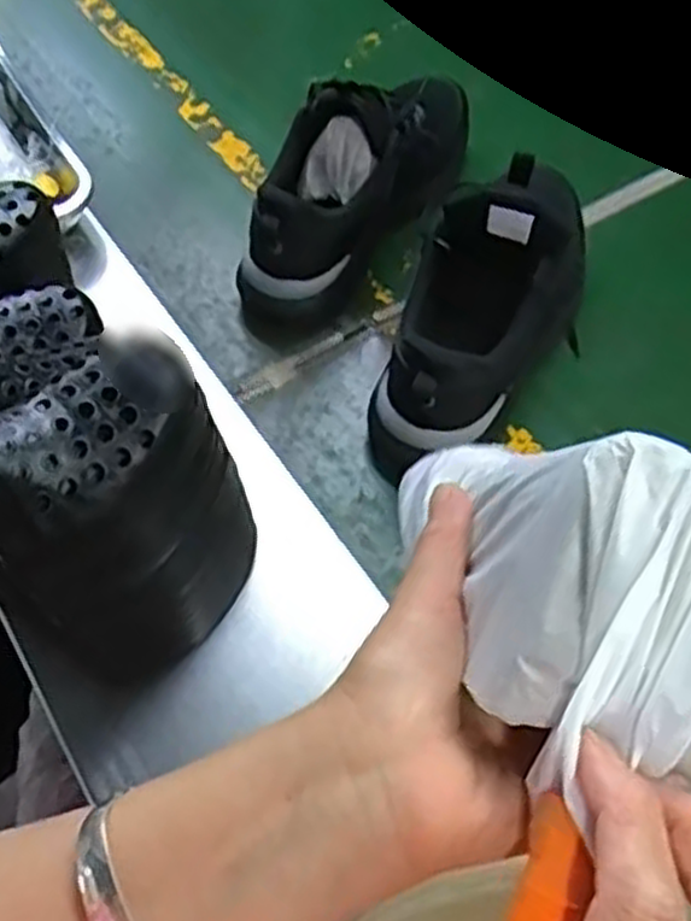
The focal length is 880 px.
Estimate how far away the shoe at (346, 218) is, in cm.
77.9
